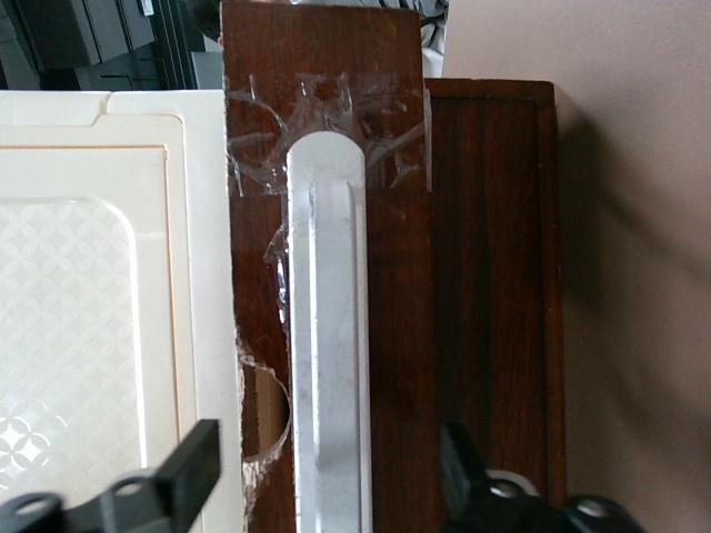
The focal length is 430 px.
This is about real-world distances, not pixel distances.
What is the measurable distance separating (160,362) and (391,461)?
0.562ft

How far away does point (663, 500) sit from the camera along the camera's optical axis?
0.202 m

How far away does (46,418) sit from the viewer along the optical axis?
0.268 m

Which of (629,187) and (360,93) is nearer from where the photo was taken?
(360,93)

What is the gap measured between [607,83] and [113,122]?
0.284m

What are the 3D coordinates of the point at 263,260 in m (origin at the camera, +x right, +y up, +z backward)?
(-0.037, 0.005, -0.166)

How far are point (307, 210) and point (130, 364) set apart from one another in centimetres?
20.0

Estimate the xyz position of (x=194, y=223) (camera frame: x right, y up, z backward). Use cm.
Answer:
(-10.2, 3.0, -26.7)

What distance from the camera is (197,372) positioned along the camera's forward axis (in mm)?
273

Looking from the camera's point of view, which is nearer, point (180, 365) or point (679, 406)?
point (679, 406)

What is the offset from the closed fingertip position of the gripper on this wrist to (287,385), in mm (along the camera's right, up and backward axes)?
(-17, 7, -11)

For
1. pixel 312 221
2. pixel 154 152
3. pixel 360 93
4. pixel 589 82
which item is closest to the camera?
pixel 312 221

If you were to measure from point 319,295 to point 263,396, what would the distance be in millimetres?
65

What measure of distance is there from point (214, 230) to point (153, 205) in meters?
0.040

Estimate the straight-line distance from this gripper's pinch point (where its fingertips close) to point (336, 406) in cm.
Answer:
3.0

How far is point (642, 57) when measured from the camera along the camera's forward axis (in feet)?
0.662

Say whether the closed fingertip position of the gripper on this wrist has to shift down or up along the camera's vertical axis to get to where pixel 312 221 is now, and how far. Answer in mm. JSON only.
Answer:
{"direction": "up", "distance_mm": 68}

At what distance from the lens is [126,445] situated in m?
0.273

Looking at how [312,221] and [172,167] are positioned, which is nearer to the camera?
[312,221]

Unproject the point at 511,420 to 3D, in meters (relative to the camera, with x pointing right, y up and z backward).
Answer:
(0.100, -0.097, -0.281)

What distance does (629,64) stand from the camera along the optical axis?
21.1 cm

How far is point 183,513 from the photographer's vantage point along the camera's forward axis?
0.119 metres

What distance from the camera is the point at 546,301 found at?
280 mm

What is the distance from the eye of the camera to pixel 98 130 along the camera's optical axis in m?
0.261

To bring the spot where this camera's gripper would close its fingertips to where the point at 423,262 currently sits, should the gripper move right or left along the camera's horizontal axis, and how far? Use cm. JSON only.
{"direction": "right", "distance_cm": 3.8}

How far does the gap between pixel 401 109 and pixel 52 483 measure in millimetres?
305

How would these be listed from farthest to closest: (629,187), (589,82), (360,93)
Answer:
(589,82), (629,187), (360,93)
